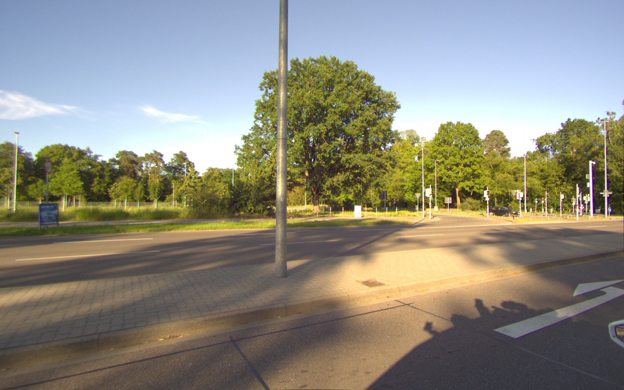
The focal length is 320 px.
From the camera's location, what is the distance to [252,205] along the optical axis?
86.8 ft

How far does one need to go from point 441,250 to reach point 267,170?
66.8 feet

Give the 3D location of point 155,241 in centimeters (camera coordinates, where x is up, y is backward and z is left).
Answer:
(-137, -1039, 514)

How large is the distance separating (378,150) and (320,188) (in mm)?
9154

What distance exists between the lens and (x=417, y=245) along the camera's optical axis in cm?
1003

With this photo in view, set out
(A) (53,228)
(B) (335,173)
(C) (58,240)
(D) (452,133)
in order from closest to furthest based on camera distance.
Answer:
(C) (58,240), (A) (53,228), (B) (335,173), (D) (452,133)

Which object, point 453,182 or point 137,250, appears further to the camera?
point 453,182

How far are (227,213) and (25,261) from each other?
62.0 feet

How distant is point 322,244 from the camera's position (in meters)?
10.1

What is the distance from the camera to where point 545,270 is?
269 inches

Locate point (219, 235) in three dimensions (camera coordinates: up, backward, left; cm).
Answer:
(-140, -1224, 364)

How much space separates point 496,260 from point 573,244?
495 centimetres

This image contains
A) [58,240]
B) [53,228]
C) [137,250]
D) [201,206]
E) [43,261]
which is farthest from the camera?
[201,206]

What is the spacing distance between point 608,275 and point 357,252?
513 centimetres

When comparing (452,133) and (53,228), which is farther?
(452,133)

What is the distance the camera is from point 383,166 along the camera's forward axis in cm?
3986

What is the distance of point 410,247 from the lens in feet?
28.2

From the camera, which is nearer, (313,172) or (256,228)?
(256,228)

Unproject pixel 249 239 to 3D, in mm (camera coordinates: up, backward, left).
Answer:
(-1405, -11033, 2226)

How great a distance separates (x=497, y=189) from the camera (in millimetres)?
74829

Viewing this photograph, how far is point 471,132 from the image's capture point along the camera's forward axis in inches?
2980

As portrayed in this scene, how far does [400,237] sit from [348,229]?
12.1 feet

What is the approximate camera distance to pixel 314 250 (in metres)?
8.72
